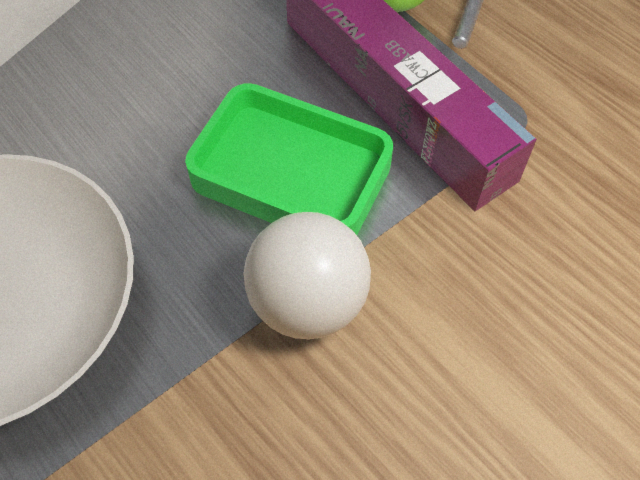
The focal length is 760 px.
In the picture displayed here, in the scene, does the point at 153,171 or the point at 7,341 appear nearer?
the point at 7,341

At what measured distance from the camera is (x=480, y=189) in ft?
1.447

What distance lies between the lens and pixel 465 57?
0.525m

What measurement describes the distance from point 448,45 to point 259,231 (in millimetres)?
197

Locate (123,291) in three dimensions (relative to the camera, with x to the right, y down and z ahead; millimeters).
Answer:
(-104, 27, 402)

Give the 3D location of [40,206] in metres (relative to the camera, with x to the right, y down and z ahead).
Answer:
(-0.164, -0.020, 0.448)

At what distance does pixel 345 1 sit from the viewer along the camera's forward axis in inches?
19.24

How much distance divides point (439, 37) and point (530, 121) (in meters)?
0.092

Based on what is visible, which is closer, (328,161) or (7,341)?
(7,341)

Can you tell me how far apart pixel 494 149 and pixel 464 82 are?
0.051 metres

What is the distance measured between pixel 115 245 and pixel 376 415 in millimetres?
170

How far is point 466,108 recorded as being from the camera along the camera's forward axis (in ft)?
1.459

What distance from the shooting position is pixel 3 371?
40.6 centimetres

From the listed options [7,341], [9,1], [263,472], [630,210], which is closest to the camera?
[263,472]

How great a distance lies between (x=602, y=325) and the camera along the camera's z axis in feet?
1.395

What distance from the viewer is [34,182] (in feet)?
1.466

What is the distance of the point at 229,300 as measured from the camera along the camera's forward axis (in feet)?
1.415
